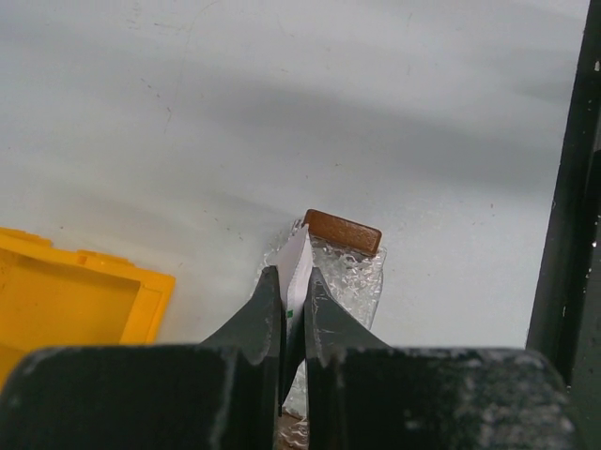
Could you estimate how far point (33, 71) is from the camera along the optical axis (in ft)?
1.31

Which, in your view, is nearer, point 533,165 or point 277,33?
point 533,165

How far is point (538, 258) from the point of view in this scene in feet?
1.14

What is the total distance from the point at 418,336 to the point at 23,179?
43.2 cm

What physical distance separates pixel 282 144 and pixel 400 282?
18.0cm

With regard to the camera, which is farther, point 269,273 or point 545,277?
point 545,277

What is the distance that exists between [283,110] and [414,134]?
0.14 m

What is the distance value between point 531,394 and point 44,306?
436mm

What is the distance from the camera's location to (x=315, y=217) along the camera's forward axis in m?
0.28

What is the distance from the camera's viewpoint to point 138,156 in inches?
14.96

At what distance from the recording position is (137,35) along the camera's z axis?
1.309 feet

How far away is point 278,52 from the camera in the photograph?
1.272ft

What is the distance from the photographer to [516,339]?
0.34 meters

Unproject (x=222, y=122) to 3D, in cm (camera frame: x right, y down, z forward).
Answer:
(-8.5, -11.0, 38.0)

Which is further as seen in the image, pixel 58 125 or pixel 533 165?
pixel 58 125

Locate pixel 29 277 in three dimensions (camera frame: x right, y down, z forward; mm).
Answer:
(-276, 50, 366)

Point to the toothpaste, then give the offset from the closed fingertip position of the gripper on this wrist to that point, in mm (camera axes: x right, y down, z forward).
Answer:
(298, 255), offset (0, -7, -6)

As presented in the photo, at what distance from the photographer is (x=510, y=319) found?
0.34 metres
